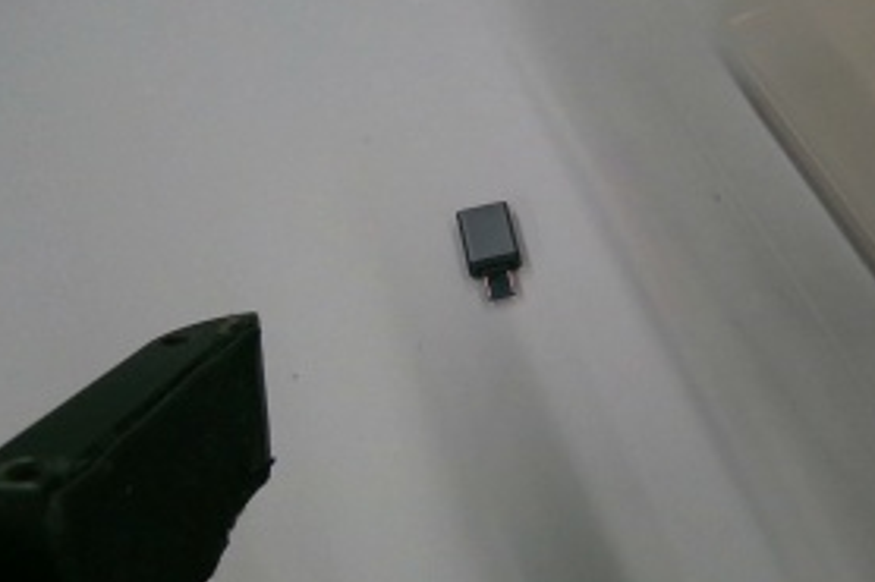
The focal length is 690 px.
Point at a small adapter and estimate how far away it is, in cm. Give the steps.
Position in the image: (492, 250)
Opposite edges: (482, 205), (502, 297)
Apparent span = √((502 − 482)² + (297 − 205)²) = 94 px
Actual span ≈ 2.6 cm
Depth = focal length × actual span ÷ apparent span = 690 × 2.6 ÷ 94 = 19.1 cm
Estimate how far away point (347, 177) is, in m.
0.202
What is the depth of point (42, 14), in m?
0.227
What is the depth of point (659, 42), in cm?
21.9
